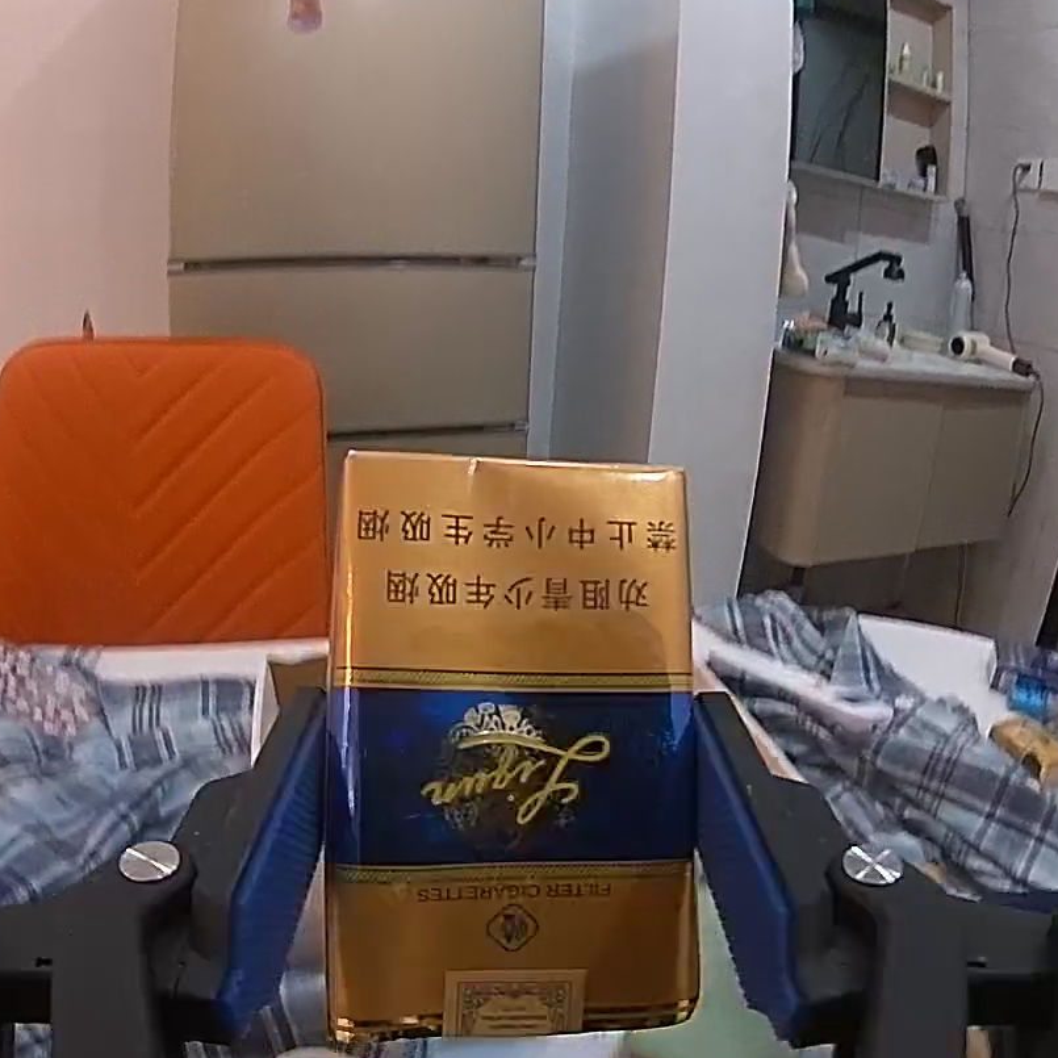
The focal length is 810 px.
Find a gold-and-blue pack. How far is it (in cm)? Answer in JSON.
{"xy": [507, 828], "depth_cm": 10.4}
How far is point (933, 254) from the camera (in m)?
1.93
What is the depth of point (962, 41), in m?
1.75
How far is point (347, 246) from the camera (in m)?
1.04
